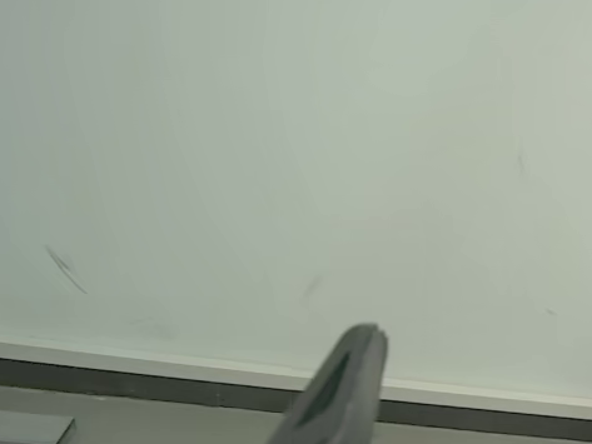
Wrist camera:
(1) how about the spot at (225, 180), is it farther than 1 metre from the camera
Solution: Nope
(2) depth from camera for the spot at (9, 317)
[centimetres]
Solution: 81.0 centimetres
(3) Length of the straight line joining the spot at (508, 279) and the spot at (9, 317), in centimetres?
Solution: 57.3 centimetres
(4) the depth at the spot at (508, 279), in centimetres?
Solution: 66.0 centimetres
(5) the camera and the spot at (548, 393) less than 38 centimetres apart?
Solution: Nope
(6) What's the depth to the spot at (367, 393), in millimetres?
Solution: 94 millimetres
